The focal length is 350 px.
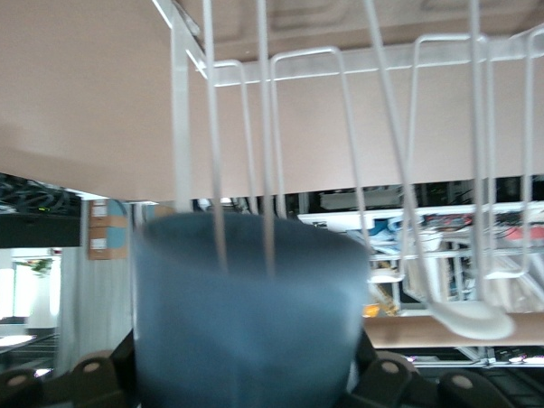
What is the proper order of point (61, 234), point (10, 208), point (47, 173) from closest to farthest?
point (47, 173)
point (10, 208)
point (61, 234)

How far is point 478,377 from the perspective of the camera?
0.332 ft

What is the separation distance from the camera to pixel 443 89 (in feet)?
1.00

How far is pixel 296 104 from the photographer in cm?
32.1

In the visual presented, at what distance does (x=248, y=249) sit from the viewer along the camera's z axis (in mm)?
109

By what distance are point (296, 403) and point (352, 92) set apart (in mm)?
267

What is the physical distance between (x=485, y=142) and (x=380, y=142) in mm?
170

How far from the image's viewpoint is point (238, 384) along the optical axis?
0.282ft

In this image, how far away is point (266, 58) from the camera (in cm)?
21.1

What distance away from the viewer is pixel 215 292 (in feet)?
0.28

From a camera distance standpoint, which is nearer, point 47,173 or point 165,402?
point 165,402

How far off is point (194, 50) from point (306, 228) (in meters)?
0.15

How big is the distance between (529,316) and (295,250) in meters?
0.12

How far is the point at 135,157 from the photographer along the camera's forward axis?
1.575 ft

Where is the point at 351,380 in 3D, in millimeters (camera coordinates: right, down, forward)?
(27, 61, 119)

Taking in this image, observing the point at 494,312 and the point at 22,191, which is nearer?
the point at 494,312

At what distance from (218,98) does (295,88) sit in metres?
0.07

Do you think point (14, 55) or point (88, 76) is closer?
point (14, 55)

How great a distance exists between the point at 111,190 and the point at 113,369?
0.69 m

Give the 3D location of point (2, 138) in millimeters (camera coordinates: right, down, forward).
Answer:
(-294, -71, 379)

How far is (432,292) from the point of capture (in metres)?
0.14

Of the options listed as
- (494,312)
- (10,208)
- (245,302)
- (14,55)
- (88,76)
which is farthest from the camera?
(10,208)

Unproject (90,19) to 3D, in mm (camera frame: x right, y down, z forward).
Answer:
(-99, -101, 191)
